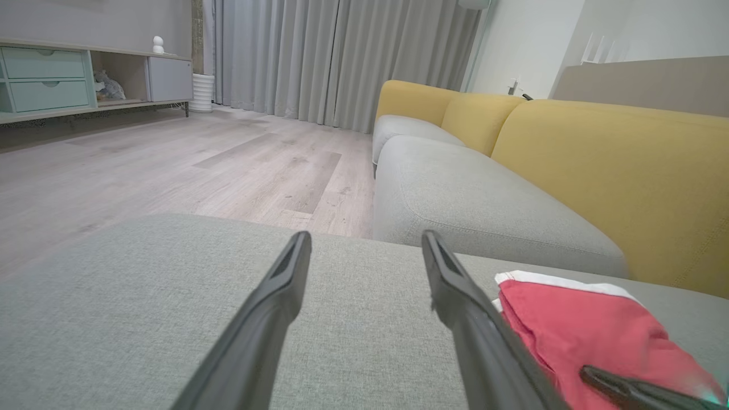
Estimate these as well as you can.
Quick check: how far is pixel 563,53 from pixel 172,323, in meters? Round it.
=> About 2.07 meters
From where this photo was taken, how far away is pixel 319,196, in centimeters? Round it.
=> About 141 centimeters
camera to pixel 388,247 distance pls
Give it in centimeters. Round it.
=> About 38 centimeters
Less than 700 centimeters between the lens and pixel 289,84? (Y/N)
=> Y
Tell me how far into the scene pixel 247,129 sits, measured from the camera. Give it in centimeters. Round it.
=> About 245 centimeters
